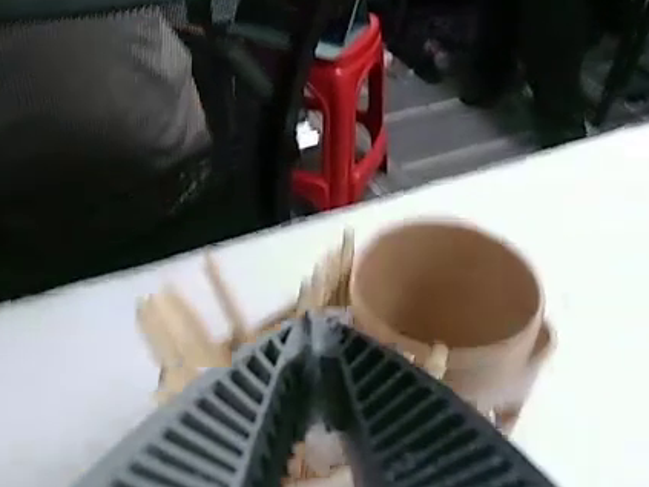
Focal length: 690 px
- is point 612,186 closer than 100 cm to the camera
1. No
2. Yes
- 2
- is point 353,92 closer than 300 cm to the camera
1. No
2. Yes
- 2
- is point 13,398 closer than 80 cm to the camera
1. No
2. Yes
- 2
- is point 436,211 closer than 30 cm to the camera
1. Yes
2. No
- 2
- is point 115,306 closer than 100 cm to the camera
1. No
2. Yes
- 2
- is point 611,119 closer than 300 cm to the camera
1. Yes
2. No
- 1
